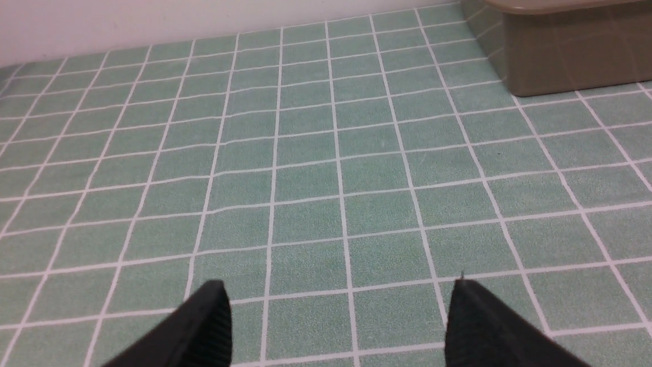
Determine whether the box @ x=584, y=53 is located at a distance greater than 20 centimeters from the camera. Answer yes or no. yes
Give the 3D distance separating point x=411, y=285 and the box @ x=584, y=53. 23.5 centimeters
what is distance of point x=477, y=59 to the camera 46.8 centimeters
